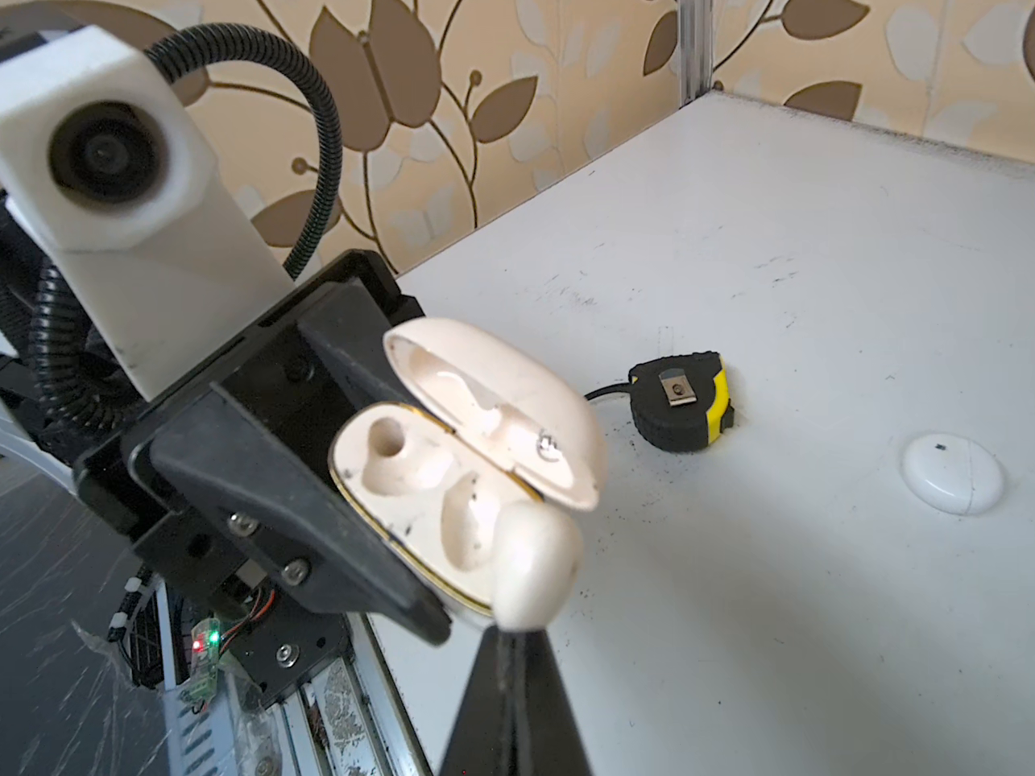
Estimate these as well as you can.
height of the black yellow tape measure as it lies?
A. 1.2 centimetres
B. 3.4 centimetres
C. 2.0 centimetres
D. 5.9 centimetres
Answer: B
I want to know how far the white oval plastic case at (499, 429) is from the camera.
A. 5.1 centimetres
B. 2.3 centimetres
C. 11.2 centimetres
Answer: C
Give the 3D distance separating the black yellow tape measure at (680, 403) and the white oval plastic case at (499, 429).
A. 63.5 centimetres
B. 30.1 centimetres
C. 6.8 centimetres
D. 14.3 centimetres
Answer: B
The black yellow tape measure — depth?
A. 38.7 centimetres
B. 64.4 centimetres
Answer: A
